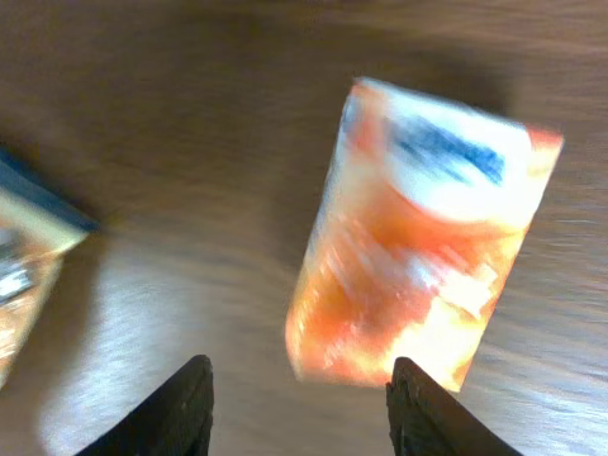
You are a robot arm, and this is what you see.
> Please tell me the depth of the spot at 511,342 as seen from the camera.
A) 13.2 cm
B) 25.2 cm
A)
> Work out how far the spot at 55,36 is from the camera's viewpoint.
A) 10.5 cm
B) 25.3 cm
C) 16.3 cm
C)
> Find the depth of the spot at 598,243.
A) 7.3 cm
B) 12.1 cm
B)
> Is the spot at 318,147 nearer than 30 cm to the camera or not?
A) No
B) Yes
B)
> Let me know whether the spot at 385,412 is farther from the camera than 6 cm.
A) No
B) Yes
B)
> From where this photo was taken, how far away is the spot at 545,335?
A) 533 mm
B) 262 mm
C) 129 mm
C)
